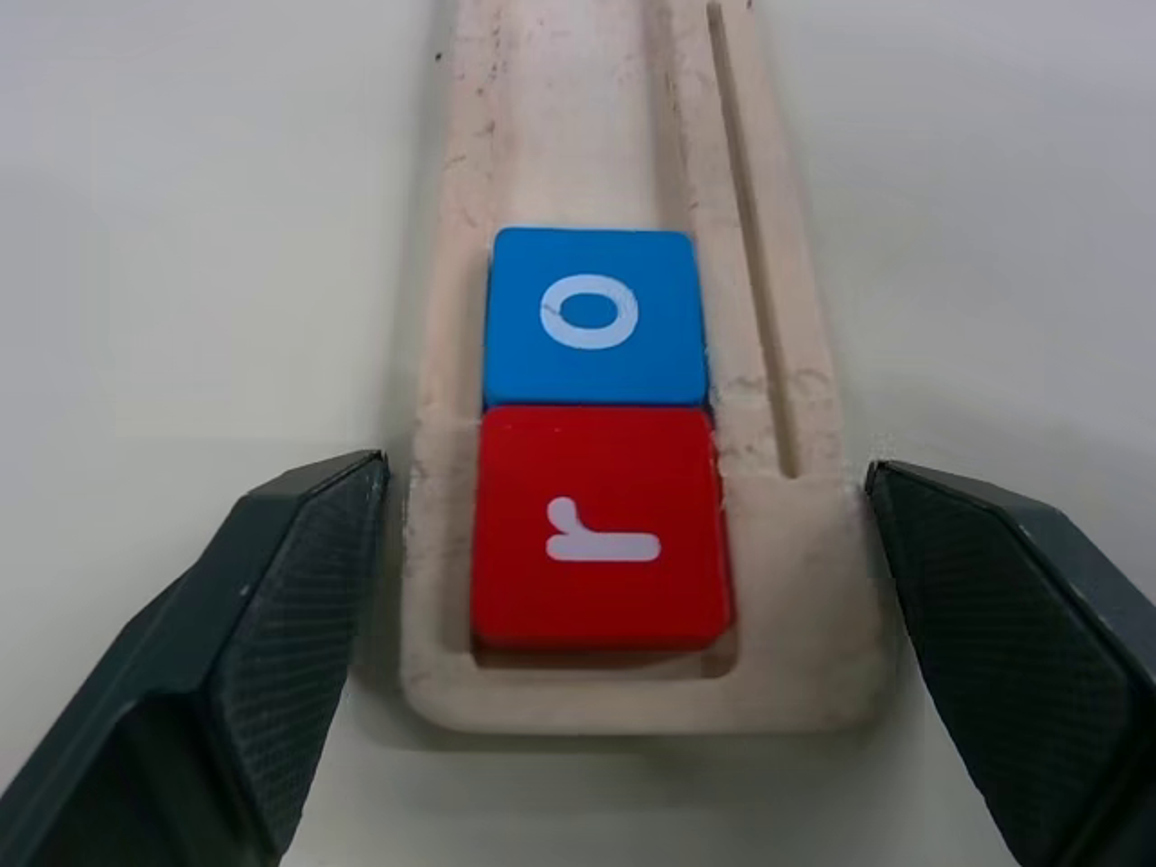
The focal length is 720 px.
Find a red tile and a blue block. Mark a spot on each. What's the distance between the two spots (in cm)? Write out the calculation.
Red tile: pixel (600, 550), depth ≈ 8.6 cm
Blue block: pixel (596, 307), depth ≈ 10.3 cm
Gap across the image ≈ 3.2 cm
Depth gap = 10.3 − 8.6 = 1.7 cm
Total distance = √(gap across the image² + depth gap²) = √(3.2² + 1.7²) = 3.6 cm
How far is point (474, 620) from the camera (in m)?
0.082
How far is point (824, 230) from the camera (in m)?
0.133
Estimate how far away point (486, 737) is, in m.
0.092
